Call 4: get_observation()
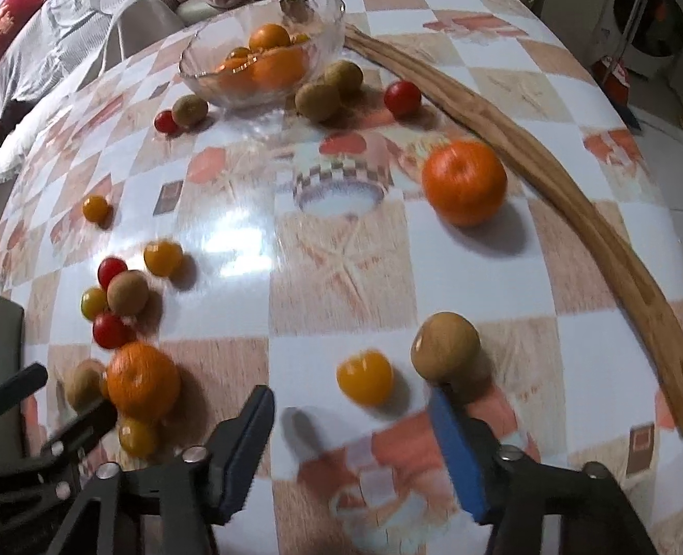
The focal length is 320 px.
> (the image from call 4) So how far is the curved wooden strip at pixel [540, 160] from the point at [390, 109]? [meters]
0.090
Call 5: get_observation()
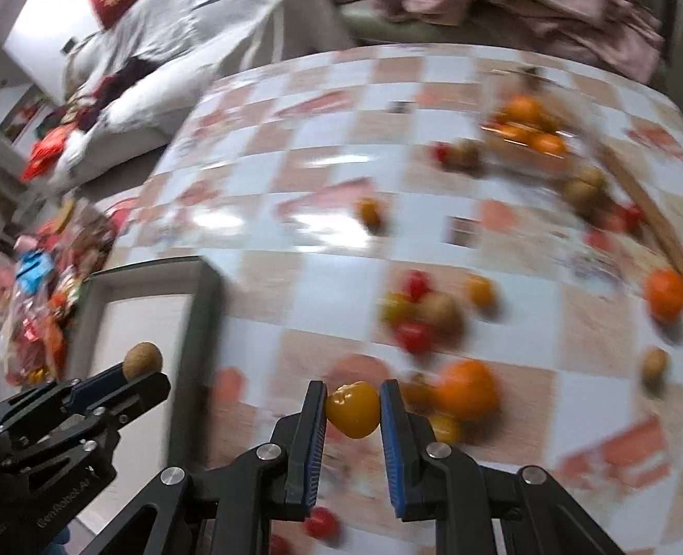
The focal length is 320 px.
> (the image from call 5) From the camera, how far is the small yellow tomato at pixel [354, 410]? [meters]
0.105
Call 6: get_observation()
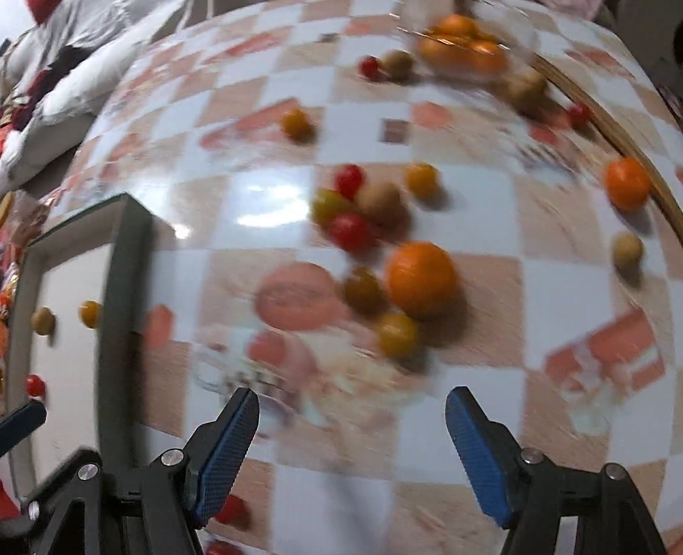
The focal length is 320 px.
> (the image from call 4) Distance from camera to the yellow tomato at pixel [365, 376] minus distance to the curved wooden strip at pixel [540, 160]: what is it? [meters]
-0.027
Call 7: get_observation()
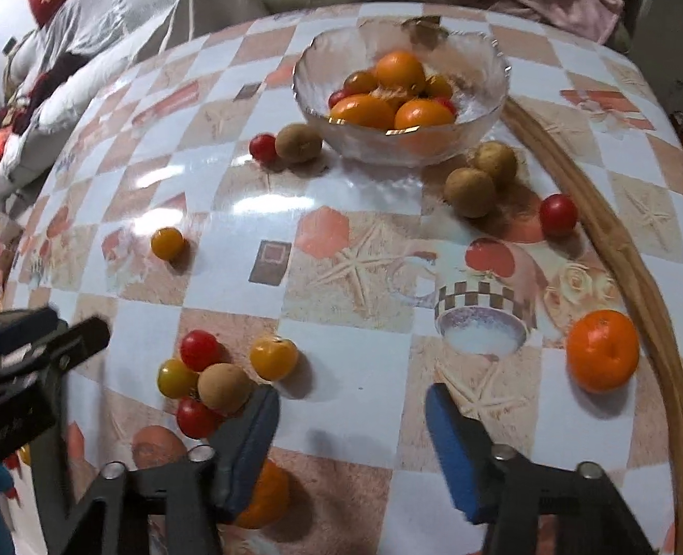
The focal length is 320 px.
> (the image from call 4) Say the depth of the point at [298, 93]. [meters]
0.169
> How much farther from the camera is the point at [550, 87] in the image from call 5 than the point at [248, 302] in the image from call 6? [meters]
0.034
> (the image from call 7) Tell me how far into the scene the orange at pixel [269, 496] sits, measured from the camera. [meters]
0.107
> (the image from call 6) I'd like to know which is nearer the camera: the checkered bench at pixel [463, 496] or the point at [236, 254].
checkered bench at pixel [463, 496]
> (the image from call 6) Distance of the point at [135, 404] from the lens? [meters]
0.182
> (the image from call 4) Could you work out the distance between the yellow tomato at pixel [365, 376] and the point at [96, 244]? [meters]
0.217
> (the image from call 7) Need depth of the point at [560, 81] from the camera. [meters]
0.189
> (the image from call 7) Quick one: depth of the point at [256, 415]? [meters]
0.090
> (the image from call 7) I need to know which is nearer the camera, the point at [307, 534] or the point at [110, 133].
point at [307, 534]
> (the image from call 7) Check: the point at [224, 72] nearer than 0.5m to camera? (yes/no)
Yes.
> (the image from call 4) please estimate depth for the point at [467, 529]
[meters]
0.095
